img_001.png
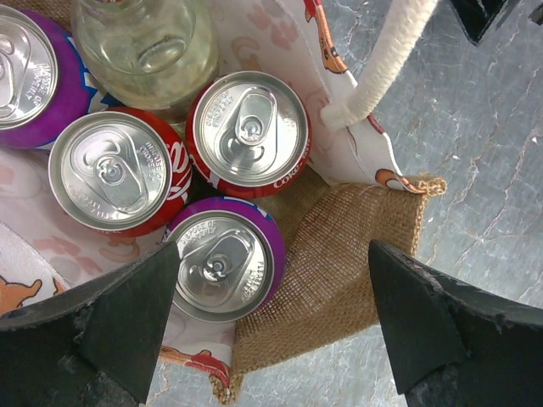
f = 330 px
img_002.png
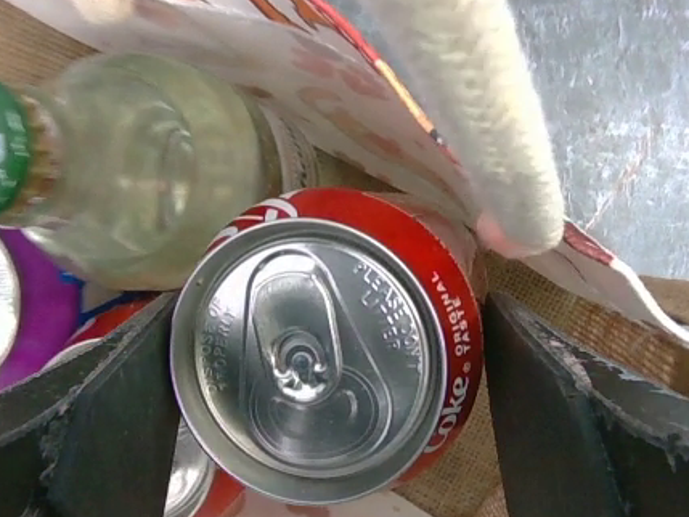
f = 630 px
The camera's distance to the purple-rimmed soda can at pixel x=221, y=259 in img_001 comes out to 15.5 centimetres.
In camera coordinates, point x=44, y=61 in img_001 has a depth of 14.3 centimetres.
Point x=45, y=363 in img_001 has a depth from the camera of 6.3 centimetres.
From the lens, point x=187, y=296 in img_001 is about 15.5 centimetres away.
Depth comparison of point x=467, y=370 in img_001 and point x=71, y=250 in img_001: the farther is point x=71, y=250 in img_001.
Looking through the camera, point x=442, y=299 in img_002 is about 11.6 centimetres away.
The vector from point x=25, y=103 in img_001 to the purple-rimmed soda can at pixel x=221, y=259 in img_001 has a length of 11.1 centimetres.
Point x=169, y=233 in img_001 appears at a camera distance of 16.0 centimetres.
